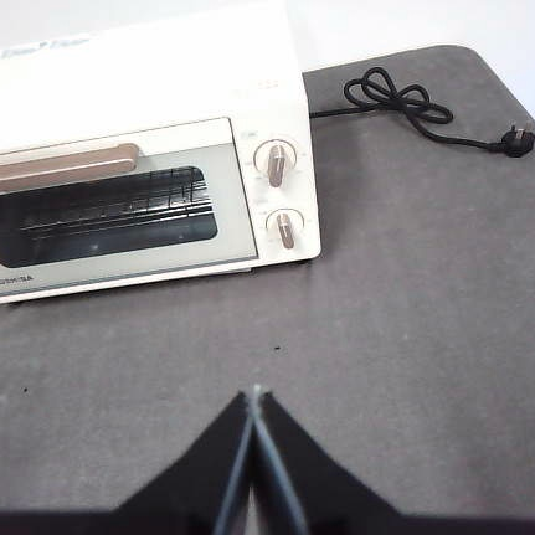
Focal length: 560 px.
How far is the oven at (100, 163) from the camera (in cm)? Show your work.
Physical size ≈ 25.5 cm
Endpoints: (78, 39), (123, 286)
Size in pixels = √((123 - 78)² + (286 - 39)²) = 251 px
Distance from the camera = focal length × physical size / size in pixels = 560 × 25.5 / 251 = 56.9 cm
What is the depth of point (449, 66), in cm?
83.6
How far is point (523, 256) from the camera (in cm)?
57.0
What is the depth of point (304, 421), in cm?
48.1
